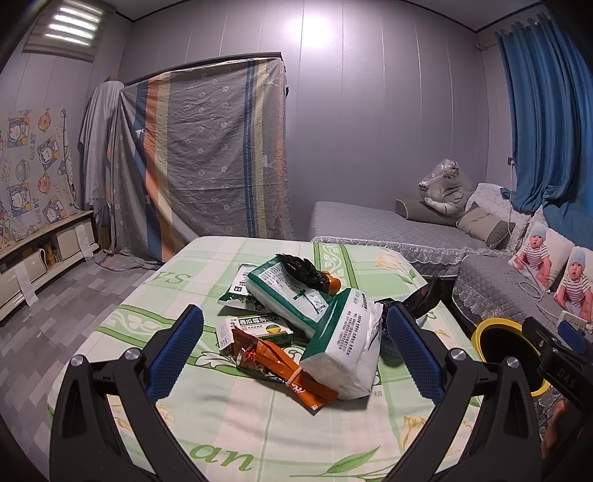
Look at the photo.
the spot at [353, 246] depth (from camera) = 732 mm
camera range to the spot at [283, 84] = 1348 mm
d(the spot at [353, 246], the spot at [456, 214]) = 1677 mm
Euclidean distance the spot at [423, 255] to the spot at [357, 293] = 1022 mm
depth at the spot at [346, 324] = 270 mm
